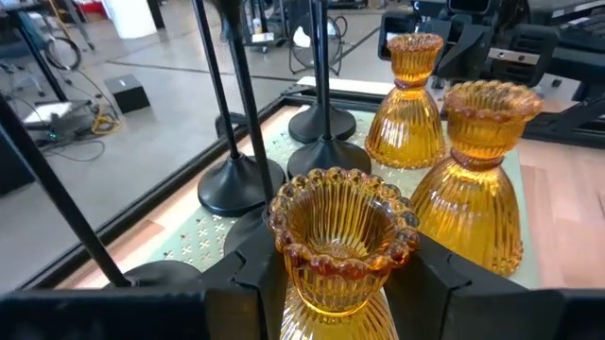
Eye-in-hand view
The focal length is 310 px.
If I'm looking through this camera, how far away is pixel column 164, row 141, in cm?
248

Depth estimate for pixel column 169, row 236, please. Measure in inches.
8

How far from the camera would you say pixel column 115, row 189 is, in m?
2.04

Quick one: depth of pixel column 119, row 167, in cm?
225

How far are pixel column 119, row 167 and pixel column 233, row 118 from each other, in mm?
2063

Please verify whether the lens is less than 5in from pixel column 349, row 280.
yes

